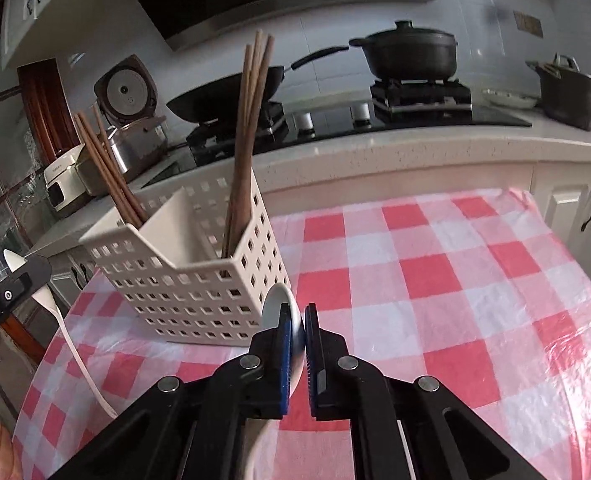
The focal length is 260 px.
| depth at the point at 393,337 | 19.6 centimeters |
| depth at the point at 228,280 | 16.6 centimeters |
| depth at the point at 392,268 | 26.1 centimeters |
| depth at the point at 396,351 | 18.4 centimeters |
